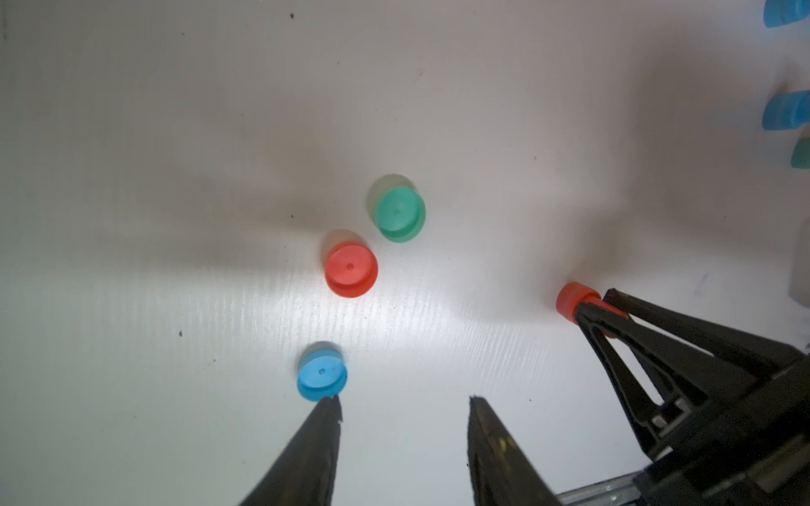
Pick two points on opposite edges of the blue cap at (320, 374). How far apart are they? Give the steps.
Real span ≈ 2.6 cm
Edges: (297, 383), (345, 366)
Span in the image = √((345 − 297)² + (383 − 366)²) = 51 px
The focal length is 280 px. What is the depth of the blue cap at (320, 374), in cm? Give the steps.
Distance from the camera = focal length × real span ÷ span in the image = 280 × 2.6 ÷ 51 = 14.3 cm
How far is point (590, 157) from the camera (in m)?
0.182
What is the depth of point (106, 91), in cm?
9.9
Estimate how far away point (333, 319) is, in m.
0.151
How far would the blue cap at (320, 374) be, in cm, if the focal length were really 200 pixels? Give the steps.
Distance from the camera = focal length × real span ÷ span in the image = 200 × 2.6 ÷ 51 = 10.2 cm
